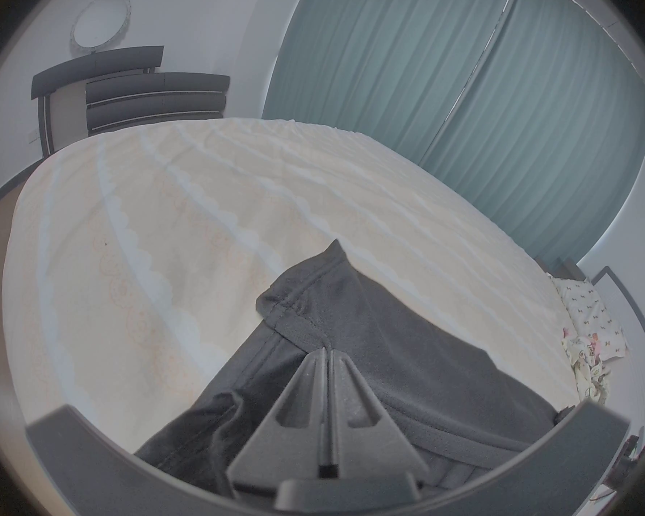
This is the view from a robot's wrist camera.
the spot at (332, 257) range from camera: 16.3 cm
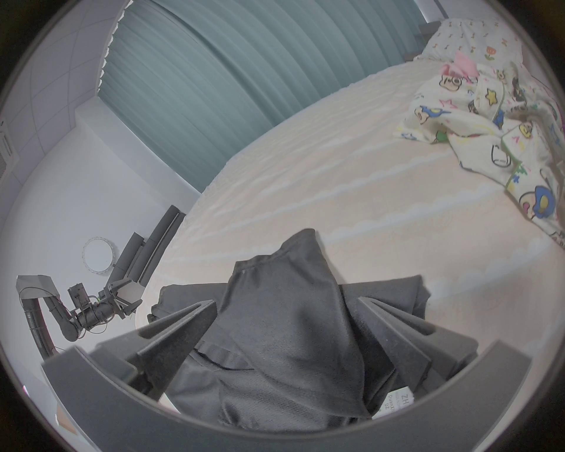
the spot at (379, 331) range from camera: 6.0 cm
